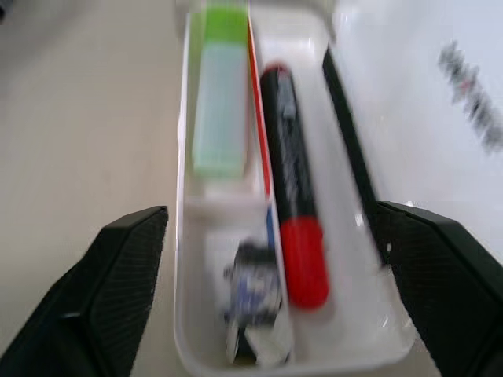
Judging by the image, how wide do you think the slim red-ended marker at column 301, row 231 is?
1.7 centimetres
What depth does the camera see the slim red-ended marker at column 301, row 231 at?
13.5 centimetres
